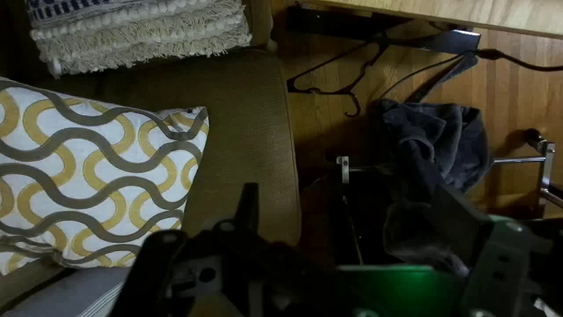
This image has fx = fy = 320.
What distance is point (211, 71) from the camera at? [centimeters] 78.2cm
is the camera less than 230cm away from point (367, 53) yes
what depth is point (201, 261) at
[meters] 0.110m
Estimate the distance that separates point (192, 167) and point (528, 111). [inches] 47.8in
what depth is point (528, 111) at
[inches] 47.0in
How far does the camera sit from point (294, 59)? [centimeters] 121.6cm
